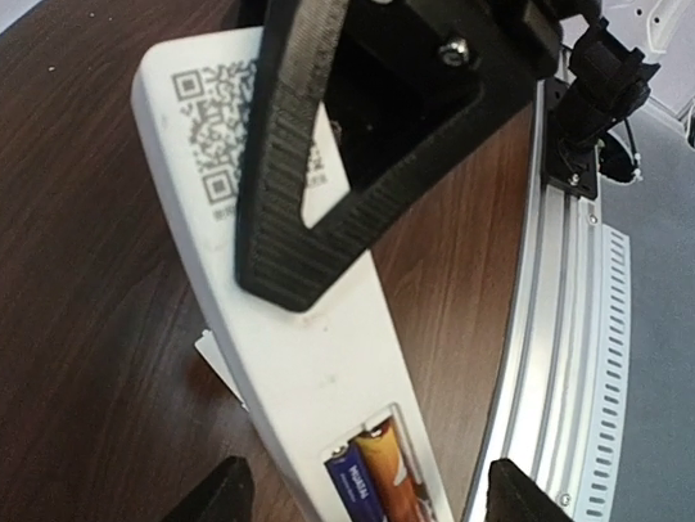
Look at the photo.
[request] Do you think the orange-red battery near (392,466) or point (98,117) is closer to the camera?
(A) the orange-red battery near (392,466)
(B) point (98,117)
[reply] A
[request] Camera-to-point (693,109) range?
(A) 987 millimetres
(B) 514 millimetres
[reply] B
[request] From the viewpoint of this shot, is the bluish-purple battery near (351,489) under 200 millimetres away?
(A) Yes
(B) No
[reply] A
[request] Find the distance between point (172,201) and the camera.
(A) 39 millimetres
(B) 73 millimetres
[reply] B
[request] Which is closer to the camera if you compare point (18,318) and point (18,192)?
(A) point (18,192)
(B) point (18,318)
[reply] B
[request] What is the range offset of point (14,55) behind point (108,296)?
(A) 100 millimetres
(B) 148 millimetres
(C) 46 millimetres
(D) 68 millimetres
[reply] A
